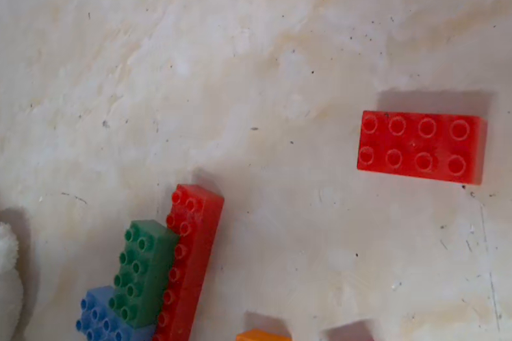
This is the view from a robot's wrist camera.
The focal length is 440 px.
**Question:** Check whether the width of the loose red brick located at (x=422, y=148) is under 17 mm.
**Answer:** no

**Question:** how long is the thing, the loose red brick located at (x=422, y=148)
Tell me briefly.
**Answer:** Roughly 65 mm.

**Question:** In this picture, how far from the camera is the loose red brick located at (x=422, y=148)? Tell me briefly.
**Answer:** 228 mm, roughly.

